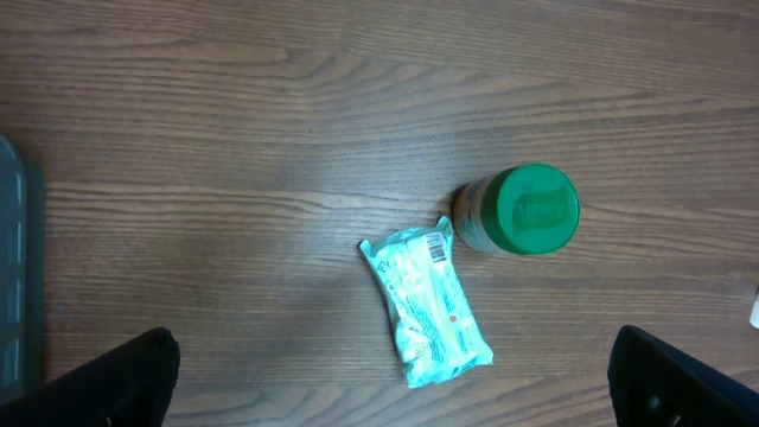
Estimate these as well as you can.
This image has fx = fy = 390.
Prompt: Would the green-lidded jar at 515,208 go between two walls 4.5 centimetres apart?
Response: nope

Prompt: how far apart the green-lidded jar at 515,208 and the teal packet at 441,344
[cm] Roughly is fine. Don't use digits.
Response: twelve centimetres

Prompt: What's the distance from my viewpoint to the teal packet at 441,344, in cm? Roughly is fine. Don't use digits.
Response: thirty-one centimetres

